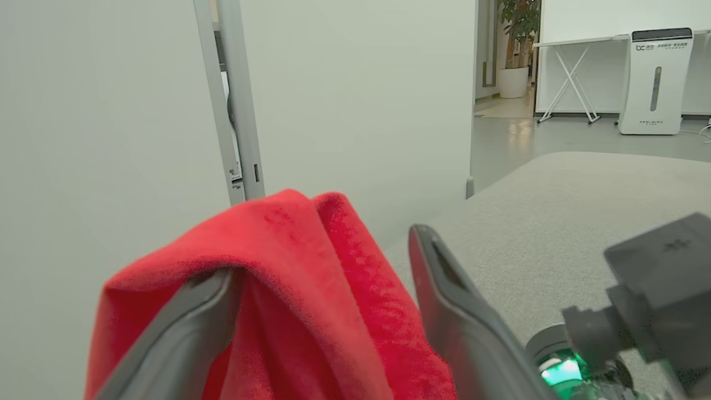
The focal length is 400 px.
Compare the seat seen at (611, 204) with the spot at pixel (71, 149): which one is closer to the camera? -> The spot at pixel (71, 149)
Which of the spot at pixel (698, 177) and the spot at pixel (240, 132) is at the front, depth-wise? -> The spot at pixel (240, 132)
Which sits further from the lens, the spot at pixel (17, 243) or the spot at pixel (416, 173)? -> The spot at pixel (416, 173)
